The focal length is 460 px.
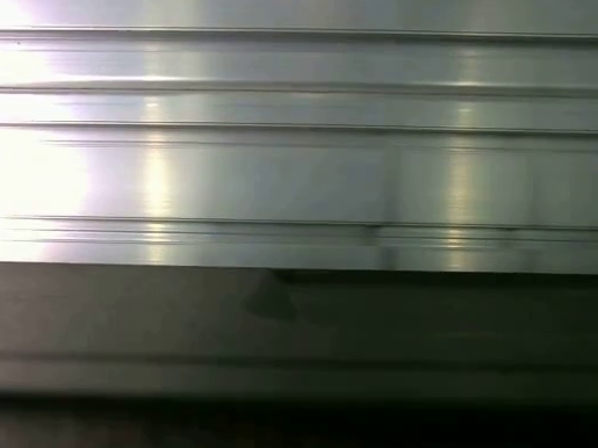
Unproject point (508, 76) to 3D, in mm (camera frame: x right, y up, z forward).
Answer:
(83, 59, 190)

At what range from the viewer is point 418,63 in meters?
0.190

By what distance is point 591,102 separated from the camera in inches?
7.54

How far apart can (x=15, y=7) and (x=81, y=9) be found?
2.9 centimetres

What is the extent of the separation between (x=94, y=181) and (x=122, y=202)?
1.5 centimetres

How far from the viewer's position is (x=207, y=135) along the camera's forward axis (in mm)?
192

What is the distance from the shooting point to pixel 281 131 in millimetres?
193

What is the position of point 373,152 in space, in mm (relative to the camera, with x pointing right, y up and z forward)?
(31, 30, 198)

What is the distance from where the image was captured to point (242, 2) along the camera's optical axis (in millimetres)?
189

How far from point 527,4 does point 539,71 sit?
2.6 centimetres

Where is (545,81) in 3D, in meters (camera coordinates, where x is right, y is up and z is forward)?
(0.098, 0.056, 0.190)

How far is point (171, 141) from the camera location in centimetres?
19.2

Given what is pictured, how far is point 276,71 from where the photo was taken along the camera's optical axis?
189mm

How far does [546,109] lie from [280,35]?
0.111 m

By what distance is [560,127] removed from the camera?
19.3cm

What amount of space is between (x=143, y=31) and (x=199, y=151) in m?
0.054

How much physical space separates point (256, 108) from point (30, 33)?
0.100m

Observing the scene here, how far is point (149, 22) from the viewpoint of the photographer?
0.619 ft
